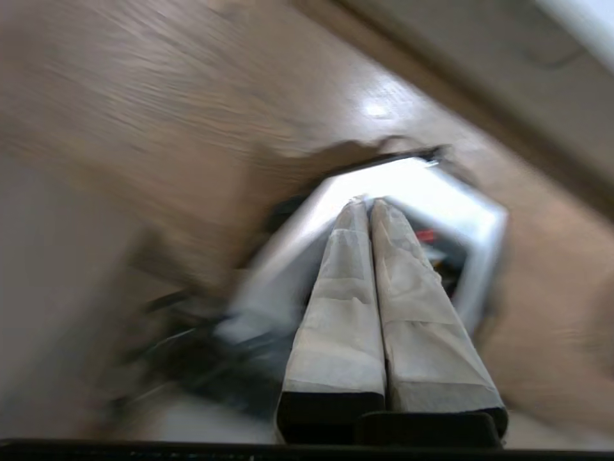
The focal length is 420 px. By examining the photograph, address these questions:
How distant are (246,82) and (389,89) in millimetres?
337

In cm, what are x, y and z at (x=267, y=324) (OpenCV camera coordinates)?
(-8.0, 19.4, 85.9)

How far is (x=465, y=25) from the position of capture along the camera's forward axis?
3.084 ft

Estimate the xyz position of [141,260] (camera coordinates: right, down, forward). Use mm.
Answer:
(-421, 77, 1078)

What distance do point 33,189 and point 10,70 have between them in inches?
10.63

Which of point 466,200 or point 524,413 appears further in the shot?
point 524,413

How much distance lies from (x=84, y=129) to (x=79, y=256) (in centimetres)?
30.6

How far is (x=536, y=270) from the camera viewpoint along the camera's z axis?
1.145 m

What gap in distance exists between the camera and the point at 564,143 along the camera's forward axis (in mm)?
1034

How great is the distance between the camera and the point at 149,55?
965 mm

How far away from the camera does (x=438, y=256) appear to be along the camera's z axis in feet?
2.750

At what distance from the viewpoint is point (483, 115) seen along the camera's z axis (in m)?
1.000

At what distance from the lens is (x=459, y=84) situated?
3.196 ft

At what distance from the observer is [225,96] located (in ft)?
3.231

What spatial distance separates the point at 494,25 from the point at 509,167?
344 millimetres

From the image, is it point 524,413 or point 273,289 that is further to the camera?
point 524,413

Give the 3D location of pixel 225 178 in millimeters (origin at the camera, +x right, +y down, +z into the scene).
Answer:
(-198, -127, 1030)

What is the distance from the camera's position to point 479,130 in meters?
1.012

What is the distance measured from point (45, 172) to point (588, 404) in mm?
1778

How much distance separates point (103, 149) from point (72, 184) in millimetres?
121
